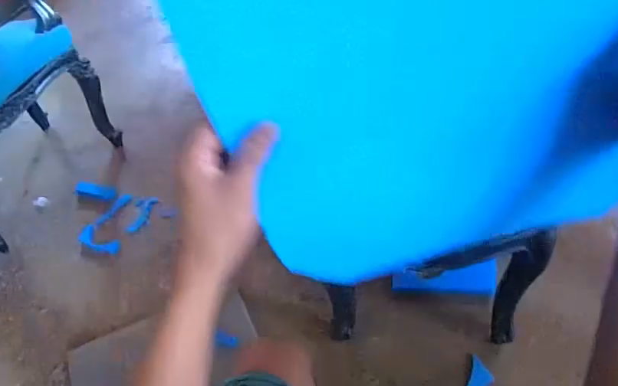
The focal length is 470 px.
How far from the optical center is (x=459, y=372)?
0.875m

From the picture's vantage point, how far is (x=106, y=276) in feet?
3.916

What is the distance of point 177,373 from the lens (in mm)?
326

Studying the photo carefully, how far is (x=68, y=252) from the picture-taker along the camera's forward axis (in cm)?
126.7

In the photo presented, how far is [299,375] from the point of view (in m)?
0.656

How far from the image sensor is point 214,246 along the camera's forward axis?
33.7 cm
